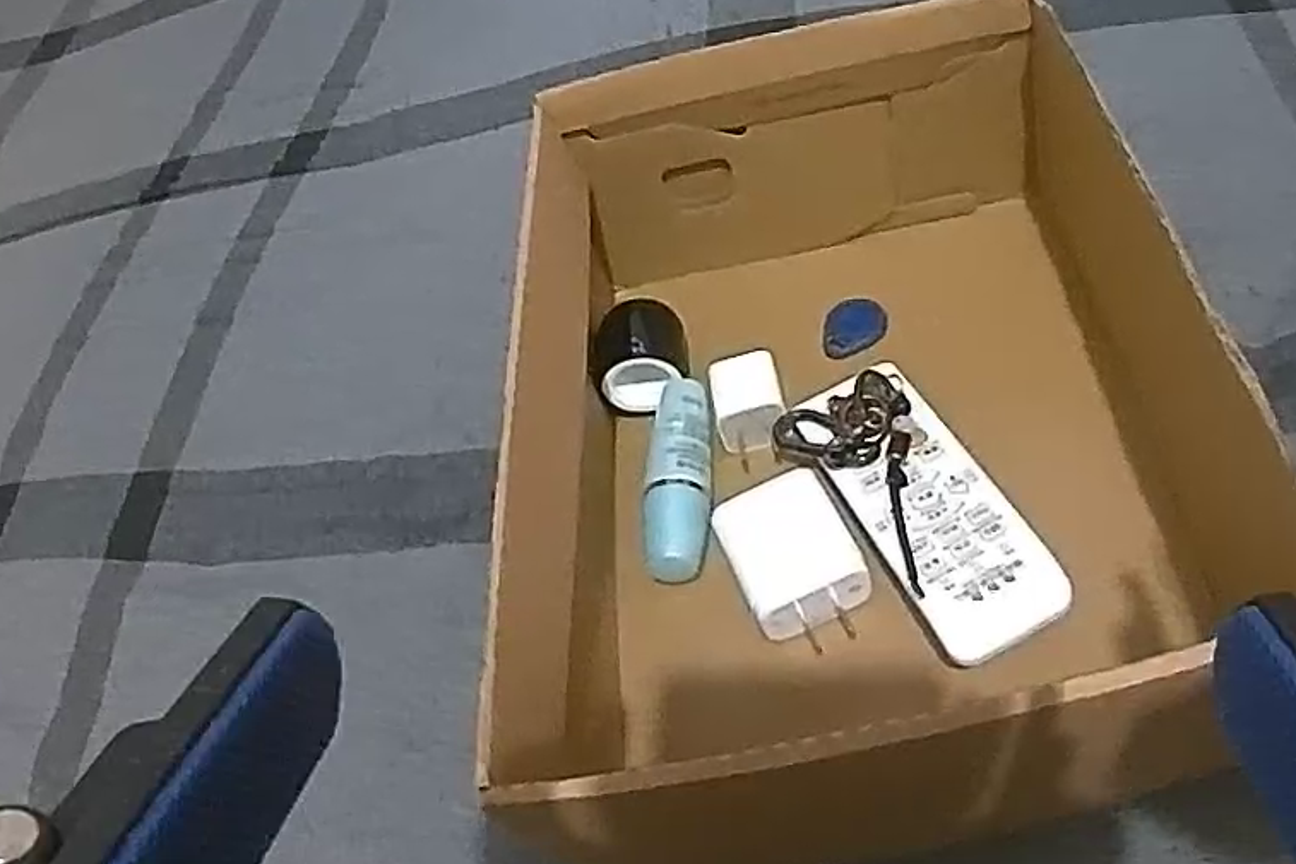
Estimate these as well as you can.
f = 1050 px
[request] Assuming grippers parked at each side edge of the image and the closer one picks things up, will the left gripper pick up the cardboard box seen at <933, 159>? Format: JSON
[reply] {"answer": "no"}
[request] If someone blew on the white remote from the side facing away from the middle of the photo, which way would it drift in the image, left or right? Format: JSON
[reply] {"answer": "left"}
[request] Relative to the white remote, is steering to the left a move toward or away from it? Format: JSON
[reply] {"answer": "away from"}
